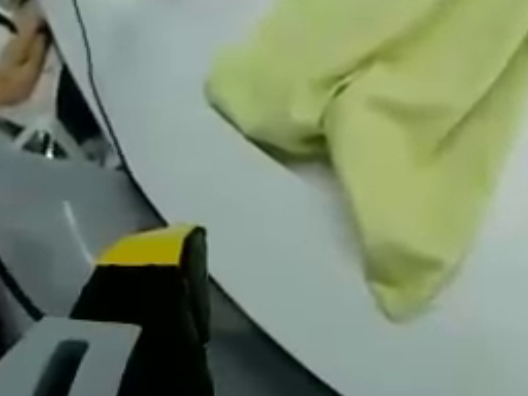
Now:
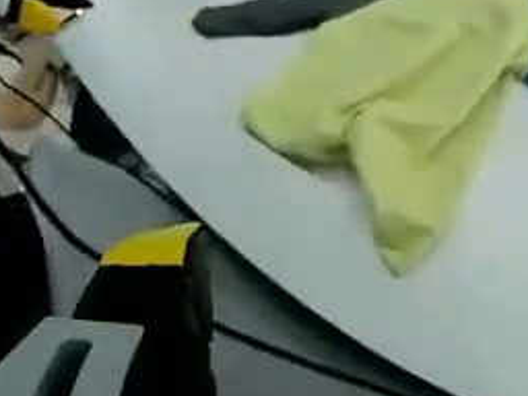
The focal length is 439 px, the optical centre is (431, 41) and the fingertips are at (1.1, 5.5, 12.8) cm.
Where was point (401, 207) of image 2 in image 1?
[396, 229]
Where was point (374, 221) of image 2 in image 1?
[363, 246]
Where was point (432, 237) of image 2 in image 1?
[438, 271]
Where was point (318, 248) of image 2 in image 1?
[296, 275]
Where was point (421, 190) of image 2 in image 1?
[425, 203]
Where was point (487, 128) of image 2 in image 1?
[516, 108]
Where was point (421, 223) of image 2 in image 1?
[424, 253]
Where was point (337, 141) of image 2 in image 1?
[313, 130]
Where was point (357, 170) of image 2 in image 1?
[340, 173]
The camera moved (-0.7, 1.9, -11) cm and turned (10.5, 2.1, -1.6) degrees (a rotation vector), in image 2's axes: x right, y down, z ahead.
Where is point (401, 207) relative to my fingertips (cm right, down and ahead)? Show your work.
In image 1: (396, 229)
Lens distortion: significant, but it mostly cancels in the depth
With the camera's turn undone = (396, 229) rotated by (-10.5, -2.1, 1.6) degrees = (368, 333)
Disparity in y = 333 - 207 = 126 px
Pixels from centre = 333 - 41 = 292 px
Depth = (focal length * move down - pixels from centre * move ahead) / disparity = (439 * 1.9 - 292 * (-11)) / 126 = (834.1 - (-3212)) / 126 = 4046.1 / 126 = 32.1 cm
Right of the camera ~ -2.4 cm
Down from the camera ~ 12.8 cm
From the fingertips = (right, down, depth) - fingertips = (-2.4, 12.8, 32.1) - (1.1, 5.5, 12.8) = (-3.5, 7.3, 19.3) cm
Between the fingers? no
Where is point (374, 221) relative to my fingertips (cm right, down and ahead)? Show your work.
In image 1: (363, 246)
Lens distortion: significant, but it mostly cancels in the depth
With the camera's turn undone = (363, 246) rotated by (-10.5, -2.1, 1.6) degrees = (330, 354)
Disparity in y = 354 - 221 = 133 px
Pixels from centre = 354 - 41 = 313 px
Depth = (focal length * move down - pixels from centre * move ahead) / disparity = (439 * 1.9 - 313 * (-11)) / 133 = (834.1 - (-3443)) / 133 = 4277.1 / 133 = 32.2 cm
Right of the camera ~ -4.5 cm
Down from the camera ~ 14.1 cm
From the fingertips = (right, down, depth) - fingertips = (-4.5, 14.1, 32.2) - (1.1, 5.5, 12.8) = (-5.6, 8.6, 19.4) cm
Between the fingers? no
